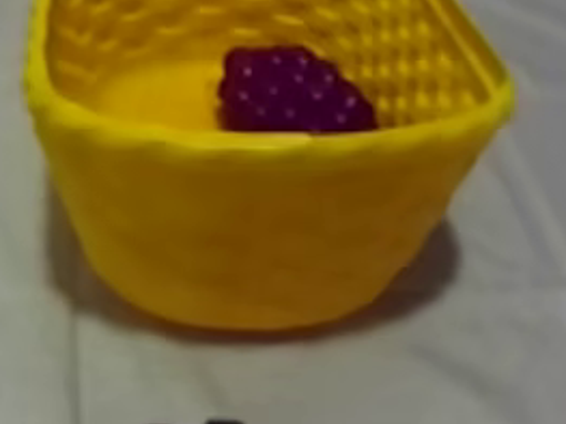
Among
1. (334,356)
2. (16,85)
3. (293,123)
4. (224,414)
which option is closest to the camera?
(224,414)

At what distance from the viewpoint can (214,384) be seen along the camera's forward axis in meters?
0.317

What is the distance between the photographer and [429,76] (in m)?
0.374

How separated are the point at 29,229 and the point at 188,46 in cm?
15.1

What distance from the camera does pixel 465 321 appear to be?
35.6cm

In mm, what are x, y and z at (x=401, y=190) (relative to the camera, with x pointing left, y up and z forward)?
(-41, 8, 287)

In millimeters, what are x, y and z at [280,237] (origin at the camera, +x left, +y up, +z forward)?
(1, -9, 289)

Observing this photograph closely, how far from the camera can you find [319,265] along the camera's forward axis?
30.6cm

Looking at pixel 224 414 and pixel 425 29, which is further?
pixel 425 29

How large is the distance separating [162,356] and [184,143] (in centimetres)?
10.7

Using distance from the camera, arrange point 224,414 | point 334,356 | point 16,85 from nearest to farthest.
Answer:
point 224,414 < point 334,356 < point 16,85

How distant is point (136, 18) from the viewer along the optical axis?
439 mm

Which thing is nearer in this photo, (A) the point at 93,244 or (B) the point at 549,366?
(A) the point at 93,244

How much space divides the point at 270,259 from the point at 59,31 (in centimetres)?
15.7

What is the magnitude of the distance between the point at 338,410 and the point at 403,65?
17.1cm

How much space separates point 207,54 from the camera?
0.468 m

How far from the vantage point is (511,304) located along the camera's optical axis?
0.367 m

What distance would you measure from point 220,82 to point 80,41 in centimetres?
7.5

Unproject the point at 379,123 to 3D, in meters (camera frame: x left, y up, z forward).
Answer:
(-0.048, 0.043, 0.408)

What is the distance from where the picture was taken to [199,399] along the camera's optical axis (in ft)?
1.023

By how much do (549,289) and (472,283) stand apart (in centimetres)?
3.9

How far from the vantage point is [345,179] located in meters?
0.272

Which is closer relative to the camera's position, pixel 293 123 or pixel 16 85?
pixel 293 123
